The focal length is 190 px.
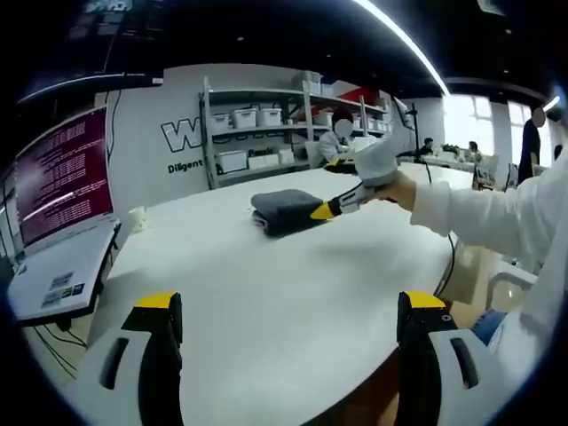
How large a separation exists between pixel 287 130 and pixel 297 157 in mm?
536

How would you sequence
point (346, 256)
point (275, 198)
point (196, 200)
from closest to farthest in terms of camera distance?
point (346, 256) → point (275, 198) → point (196, 200)

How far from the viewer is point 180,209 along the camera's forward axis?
786 millimetres

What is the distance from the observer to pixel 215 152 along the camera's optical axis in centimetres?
256.3

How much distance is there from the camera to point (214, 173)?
2.089 m

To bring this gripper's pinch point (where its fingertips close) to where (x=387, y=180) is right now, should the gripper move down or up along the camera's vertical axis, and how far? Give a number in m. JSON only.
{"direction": "up", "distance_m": 0.105}

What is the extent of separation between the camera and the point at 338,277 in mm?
287

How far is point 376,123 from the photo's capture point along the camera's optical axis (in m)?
3.614

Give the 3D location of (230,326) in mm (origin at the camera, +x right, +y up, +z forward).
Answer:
(-77, -149, 209)

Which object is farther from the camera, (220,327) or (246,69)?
(246,69)

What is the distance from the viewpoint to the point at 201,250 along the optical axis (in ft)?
1.349

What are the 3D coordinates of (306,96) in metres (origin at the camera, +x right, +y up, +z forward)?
(0.282, 1.779, 2.456)

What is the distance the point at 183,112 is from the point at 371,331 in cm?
298.6

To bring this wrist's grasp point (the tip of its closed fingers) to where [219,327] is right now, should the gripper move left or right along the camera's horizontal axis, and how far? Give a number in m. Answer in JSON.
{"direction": "left", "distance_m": 0.089}

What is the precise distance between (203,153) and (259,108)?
1.190 m

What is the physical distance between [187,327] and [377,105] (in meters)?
5.461

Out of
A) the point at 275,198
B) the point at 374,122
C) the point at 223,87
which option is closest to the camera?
the point at 275,198

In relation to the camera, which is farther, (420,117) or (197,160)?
(420,117)

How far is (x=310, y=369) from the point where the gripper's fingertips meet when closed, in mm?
116

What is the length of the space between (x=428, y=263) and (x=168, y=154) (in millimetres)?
2867

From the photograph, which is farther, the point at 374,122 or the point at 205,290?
the point at 374,122

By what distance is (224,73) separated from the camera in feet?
7.422

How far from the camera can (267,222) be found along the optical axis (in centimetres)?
45.5

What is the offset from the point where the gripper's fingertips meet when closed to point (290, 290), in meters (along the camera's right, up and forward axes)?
(0.007, -0.067, 0.147)

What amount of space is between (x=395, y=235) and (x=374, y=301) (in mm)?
217

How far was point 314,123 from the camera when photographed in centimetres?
308.2

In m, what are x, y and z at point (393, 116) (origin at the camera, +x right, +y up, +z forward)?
(3.342, 3.063, 4.703)
